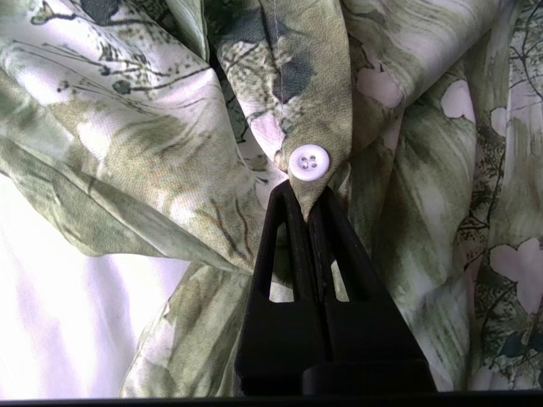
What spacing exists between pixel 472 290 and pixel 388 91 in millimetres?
146

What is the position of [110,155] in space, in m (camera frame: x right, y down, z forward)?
(-0.062, -0.018, 0.138)

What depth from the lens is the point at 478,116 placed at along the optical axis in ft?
0.777

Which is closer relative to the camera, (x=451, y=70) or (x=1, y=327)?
(x=1, y=327)

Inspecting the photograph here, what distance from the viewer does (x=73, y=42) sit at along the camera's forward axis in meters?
0.147

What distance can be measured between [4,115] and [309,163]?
0.421ft

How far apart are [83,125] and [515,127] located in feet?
0.838

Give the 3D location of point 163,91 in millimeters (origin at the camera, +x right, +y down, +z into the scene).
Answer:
(-43, -45, 146)

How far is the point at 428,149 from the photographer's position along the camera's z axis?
0.616ft

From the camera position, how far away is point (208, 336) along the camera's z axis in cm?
16.1

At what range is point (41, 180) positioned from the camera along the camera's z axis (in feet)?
0.494

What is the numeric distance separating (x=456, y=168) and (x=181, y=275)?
146 millimetres

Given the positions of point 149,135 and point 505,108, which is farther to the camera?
point 505,108

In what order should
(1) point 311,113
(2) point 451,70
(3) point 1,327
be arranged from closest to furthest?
1. (1) point 311,113
2. (3) point 1,327
3. (2) point 451,70

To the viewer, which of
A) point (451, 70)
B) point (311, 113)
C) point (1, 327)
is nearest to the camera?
point (311, 113)

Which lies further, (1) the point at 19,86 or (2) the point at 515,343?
(2) the point at 515,343

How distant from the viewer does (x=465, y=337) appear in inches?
7.36

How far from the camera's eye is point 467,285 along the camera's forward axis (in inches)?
7.39

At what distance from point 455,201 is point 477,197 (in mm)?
72

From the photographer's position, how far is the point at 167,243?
15.3cm

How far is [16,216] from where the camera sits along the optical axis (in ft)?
0.536

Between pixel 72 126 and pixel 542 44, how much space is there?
0.293m

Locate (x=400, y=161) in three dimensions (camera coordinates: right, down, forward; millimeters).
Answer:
(66, -21, 186)
